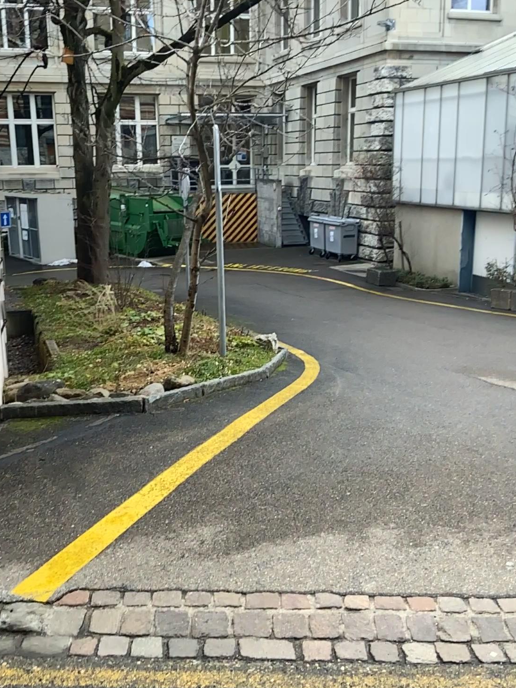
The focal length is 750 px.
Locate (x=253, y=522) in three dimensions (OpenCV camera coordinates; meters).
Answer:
(-0.02, 0.81, 3.45)

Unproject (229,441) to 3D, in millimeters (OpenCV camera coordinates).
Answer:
(-177, 595, 4598)

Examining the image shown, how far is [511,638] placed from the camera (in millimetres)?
2608

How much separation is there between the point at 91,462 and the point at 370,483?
152 cm

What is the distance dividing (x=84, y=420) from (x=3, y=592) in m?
2.22

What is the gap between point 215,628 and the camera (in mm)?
2628

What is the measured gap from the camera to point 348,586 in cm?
290

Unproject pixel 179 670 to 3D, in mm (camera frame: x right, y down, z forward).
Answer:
(-251, 1047, 2436)

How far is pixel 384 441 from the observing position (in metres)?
4.69

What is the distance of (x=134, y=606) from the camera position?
2.74 metres

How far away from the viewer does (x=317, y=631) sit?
102 inches

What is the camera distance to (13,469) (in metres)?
3.98

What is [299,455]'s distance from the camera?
14.5 feet

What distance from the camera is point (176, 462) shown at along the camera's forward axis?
4.20 m
